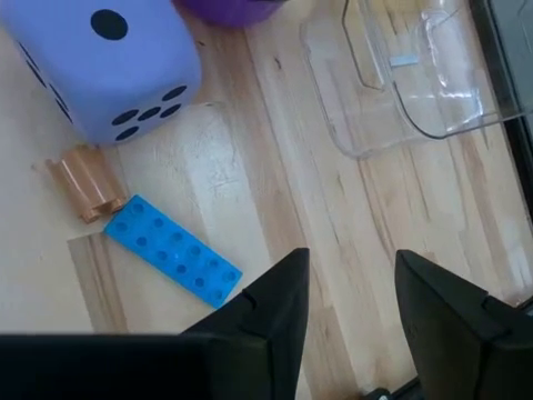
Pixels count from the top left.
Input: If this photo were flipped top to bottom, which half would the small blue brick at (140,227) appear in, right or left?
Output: left
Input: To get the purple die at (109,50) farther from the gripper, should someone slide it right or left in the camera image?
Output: left
